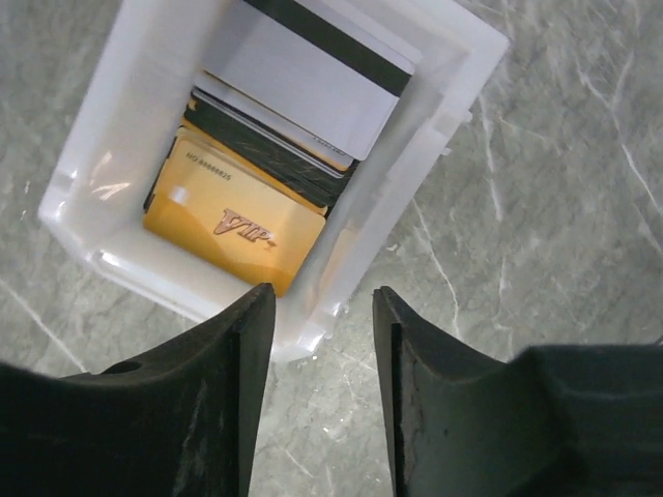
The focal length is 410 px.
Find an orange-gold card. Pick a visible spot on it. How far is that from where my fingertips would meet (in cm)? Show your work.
Where the fingertips would meet: pixel (330, 291), depth ≈ 14.9 cm
Orange-gold card: pixel (210, 207), depth ≈ 21.7 cm
Ahead = object depth - fingertip depth = 21.7 - 14.9 = 6.8 cm
Right of the fingertips ≈ -6.5 cm
Down from the fingertips ≈ -3.7 cm
Total distance = √(ahead² + right² + down²) = √(6.8² + (-6.5)² + (-3.7)²) = 10.1 cm
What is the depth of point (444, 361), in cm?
7.8
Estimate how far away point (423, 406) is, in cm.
6.4
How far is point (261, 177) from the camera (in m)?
0.213
